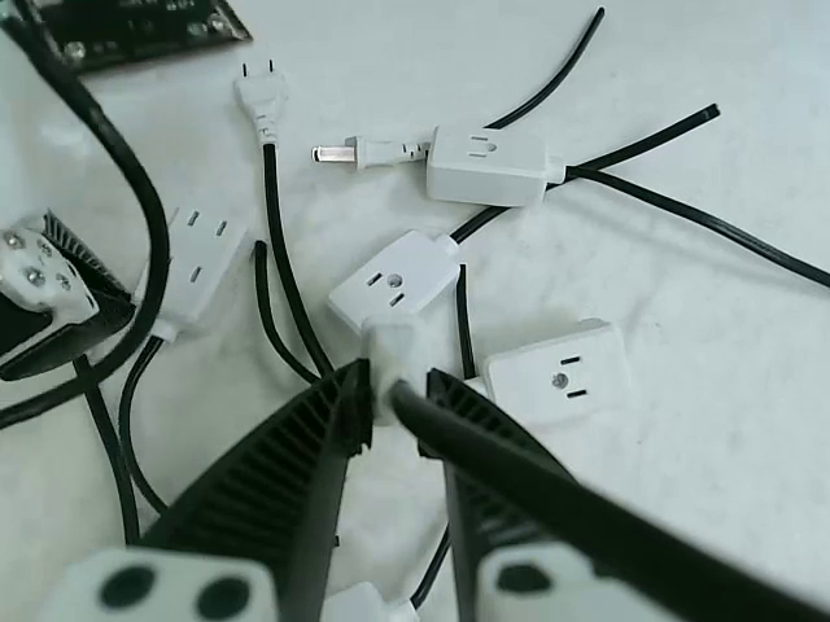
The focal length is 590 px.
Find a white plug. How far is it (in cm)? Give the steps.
Pixel: (407, 275)
Edges: (377, 255), (421, 310)
Apparent size = sqrt((421 - 377)**2 + (310 - 255)**2) = 70 px
Actual size ~ 2.8 cm
Distance from the camera = focal length * actual size / apparent size = 590 * 2.8 / 70 = 23.6 cm
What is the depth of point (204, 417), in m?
0.227
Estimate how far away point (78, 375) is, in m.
0.232
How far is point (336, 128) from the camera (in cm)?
28.5
